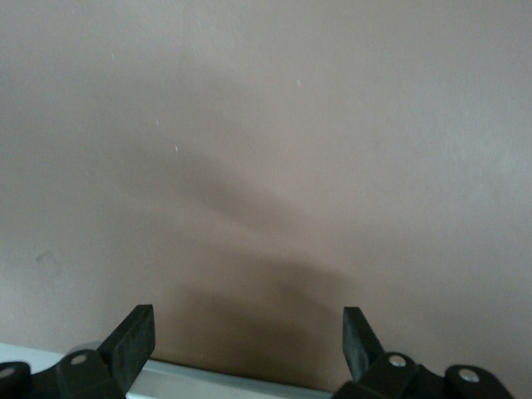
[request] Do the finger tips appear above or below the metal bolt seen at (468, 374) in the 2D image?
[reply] above
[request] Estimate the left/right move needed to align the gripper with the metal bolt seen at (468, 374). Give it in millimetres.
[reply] right 70 millimetres
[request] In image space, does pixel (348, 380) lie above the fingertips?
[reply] no
